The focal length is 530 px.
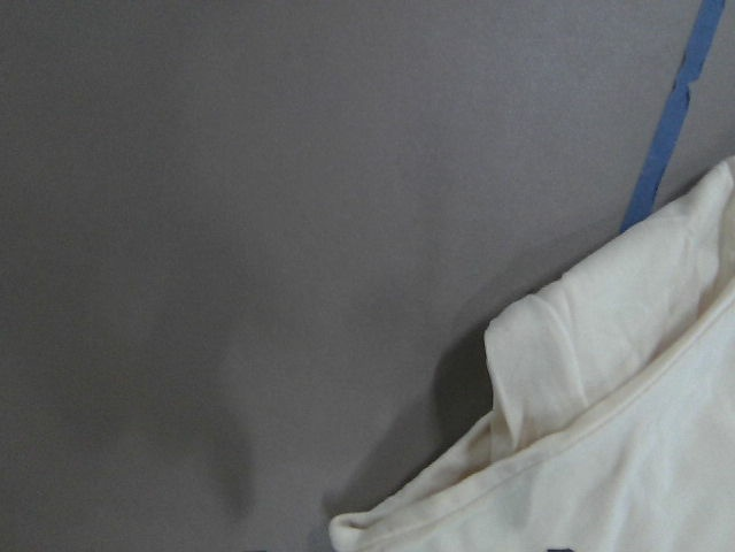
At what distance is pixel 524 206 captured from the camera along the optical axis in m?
0.19

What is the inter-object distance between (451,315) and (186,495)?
0.328 feet

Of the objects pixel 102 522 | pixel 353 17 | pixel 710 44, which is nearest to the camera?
pixel 102 522

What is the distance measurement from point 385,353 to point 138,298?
0.08 meters

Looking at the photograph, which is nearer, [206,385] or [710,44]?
[206,385]

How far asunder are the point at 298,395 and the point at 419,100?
106mm

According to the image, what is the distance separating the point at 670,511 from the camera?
180 mm

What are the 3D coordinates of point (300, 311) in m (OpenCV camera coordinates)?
(-0.022, 0.010, 0.170)

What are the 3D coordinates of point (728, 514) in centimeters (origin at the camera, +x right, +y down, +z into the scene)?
(12.7, 8.3, 18.7)

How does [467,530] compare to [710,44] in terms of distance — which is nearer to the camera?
[467,530]

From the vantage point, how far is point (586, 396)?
0.17 meters

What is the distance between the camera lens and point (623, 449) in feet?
0.56

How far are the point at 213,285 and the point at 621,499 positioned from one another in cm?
14.6

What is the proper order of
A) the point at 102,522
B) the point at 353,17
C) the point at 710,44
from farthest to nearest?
the point at 710,44, the point at 353,17, the point at 102,522

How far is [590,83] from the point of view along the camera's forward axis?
195 millimetres

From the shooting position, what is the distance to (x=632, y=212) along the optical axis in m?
0.20

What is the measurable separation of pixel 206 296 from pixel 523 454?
0.353ft

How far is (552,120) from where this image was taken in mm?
192

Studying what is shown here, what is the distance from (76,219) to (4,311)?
3.2 cm

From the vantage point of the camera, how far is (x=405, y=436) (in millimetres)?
175

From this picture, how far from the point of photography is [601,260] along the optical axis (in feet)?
0.59

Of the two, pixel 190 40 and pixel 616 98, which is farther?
pixel 616 98

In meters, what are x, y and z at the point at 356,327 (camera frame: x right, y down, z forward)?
(-0.004, 0.016, 0.174)
